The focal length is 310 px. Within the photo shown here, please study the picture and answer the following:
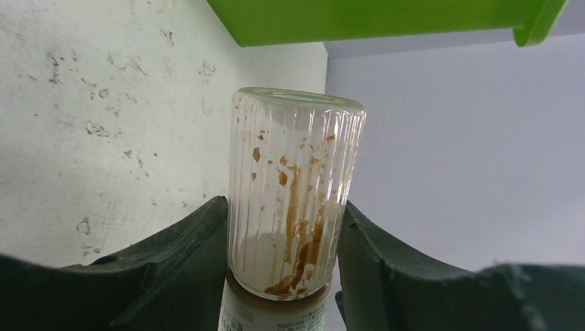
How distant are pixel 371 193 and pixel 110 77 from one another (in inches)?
27.60

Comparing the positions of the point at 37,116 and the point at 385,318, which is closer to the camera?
the point at 385,318

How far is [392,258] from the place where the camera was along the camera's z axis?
7.6cm

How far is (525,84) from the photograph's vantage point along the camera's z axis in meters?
0.767

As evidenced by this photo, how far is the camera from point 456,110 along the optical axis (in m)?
0.809

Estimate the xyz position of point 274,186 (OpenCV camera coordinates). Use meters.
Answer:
(-0.006, 0.007, 0.109)

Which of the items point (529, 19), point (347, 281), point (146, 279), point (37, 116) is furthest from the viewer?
point (529, 19)

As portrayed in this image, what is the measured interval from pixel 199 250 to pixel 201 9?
365 millimetres

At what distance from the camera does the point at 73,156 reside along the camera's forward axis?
234 millimetres

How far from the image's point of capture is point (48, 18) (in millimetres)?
217

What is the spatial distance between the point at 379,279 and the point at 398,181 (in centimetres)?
79.4

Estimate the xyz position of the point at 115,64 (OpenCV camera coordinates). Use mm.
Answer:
(-156, -89, 267)

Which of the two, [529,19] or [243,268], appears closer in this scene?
[243,268]

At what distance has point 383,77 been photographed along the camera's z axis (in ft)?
2.961

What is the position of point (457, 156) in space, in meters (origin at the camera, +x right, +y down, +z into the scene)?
(0.426, -0.023, 0.782)

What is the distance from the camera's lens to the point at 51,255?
21.9 cm

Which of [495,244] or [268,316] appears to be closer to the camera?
[268,316]

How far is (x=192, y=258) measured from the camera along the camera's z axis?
0.296 feet

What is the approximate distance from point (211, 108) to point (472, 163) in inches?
26.60

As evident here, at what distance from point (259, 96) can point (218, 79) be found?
1.085 ft

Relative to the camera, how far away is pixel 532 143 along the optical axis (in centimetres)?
73.1

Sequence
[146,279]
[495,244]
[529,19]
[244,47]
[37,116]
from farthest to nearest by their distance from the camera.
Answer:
[495,244] → [244,47] → [529,19] → [37,116] → [146,279]

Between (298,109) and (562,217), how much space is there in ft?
2.795
